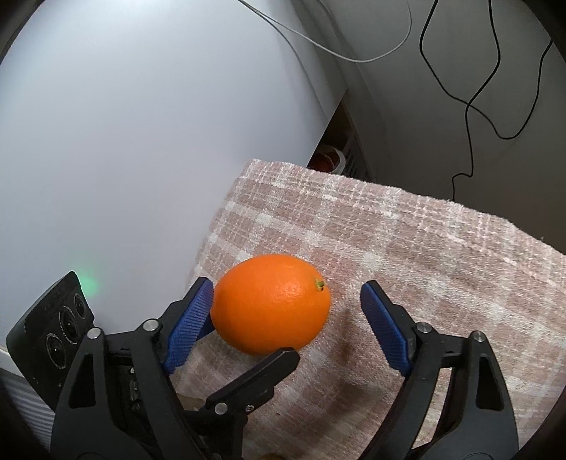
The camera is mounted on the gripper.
Q1. Looking at this photo, what's the depth of the cloth at 442,265?
(A) 7 centimetres
(B) 2 centimetres
(C) 11 centimetres
(D) 4 centimetres
A1. C

Q2. In terms of depth, which comes first from the camera: the spot at 311,165 or the spot at 269,211?
(A) the spot at 311,165
(B) the spot at 269,211
A2. B

Q3. Find the depth of the spot at 184,281.
(A) 24 centimetres
(B) 40 centimetres
A3. A

Q4. Depth reading at the spot at 150,79?
(A) 14 centimetres
(B) 22 centimetres
(C) 9 centimetres
A4. A

Q5. The spot at 225,97 closer than 40 centimetres to the lens?
(A) Yes
(B) No
A5. A

Q6. From this vantage point, how far off is the spot at 335,322?
(A) 9 centimetres
(B) 13 centimetres
A6. B

Q7. How far does the camera sit from the spot at 138,180?
(A) 17 centimetres
(B) 9 centimetres
A7. A

